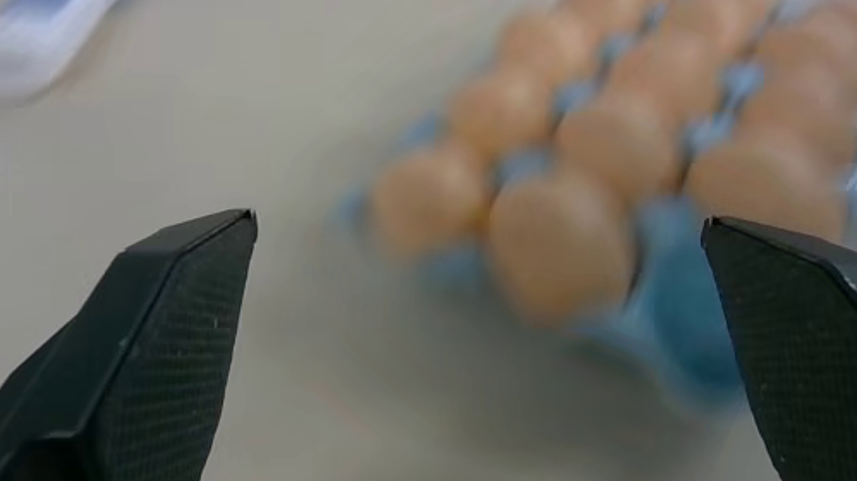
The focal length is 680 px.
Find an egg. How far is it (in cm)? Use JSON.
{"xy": [562, 255], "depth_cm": 17.3}
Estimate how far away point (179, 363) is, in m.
0.073
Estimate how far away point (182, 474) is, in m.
0.074
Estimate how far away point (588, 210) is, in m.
0.173
